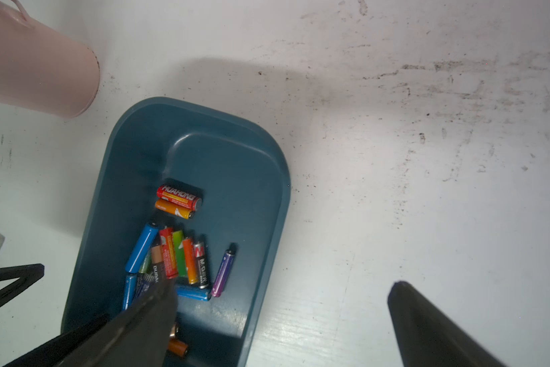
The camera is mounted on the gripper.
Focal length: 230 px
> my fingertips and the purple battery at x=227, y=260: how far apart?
0.145 metres.
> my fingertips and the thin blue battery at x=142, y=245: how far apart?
0.198 metres.
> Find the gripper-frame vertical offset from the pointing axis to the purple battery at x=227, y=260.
Down: 0.093 metres.
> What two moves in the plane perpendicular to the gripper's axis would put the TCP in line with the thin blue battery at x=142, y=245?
Left: 0.139 metres / down: 0.085 metres.
